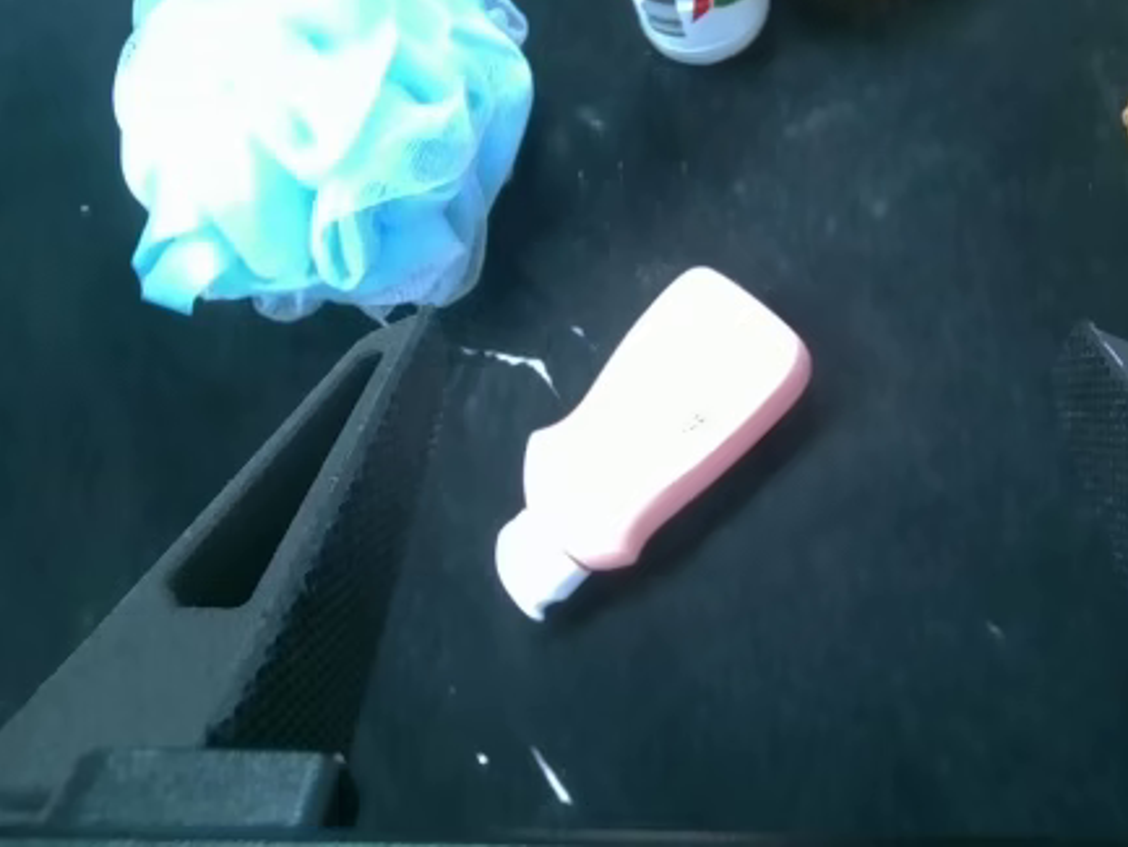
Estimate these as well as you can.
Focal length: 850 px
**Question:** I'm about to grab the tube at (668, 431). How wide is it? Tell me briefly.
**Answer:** Roughly 46 mm.

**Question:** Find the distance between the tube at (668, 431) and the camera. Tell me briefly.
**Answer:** It's about 254 mm away.

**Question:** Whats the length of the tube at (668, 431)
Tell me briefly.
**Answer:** 118 mm end to end.

